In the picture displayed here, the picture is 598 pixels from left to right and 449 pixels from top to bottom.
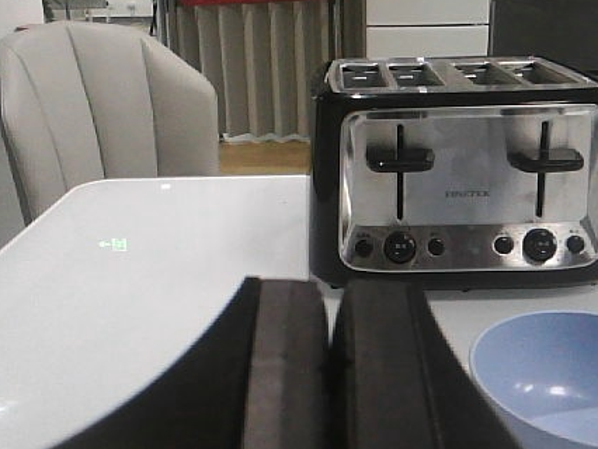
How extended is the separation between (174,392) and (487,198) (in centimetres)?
50.1

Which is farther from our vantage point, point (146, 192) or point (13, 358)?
point (146, 192)

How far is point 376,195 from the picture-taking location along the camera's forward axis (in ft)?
1.835

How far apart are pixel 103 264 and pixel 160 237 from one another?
0.076 meters

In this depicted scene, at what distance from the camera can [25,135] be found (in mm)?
1420

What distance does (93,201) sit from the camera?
2.807 ft

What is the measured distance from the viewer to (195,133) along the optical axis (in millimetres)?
1632

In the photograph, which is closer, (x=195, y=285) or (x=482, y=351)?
(x=482, y=351)

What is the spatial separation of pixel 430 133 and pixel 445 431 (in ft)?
1.556

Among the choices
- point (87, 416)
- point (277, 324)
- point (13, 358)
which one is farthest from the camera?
point (13, 358)

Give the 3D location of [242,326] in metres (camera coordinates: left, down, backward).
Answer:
(0.008, 0.015, -0.102)

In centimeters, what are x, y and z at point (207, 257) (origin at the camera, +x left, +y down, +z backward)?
(8.9, 3.2, -68.0)

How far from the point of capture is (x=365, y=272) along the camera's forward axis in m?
0.574

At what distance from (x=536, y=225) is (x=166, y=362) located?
0.310m

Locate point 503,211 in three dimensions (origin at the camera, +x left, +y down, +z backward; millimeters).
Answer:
(-167, -11, -559)

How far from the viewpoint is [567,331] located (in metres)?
0.439

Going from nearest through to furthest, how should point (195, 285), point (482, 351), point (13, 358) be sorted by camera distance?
point (482, 351) < point (13, 358) < point (195, 285)

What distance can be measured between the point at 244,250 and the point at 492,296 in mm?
246

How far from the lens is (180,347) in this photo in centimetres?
52.6

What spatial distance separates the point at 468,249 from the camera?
1.853 ft

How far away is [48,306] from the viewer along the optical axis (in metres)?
0.600

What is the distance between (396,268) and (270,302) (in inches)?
18.49
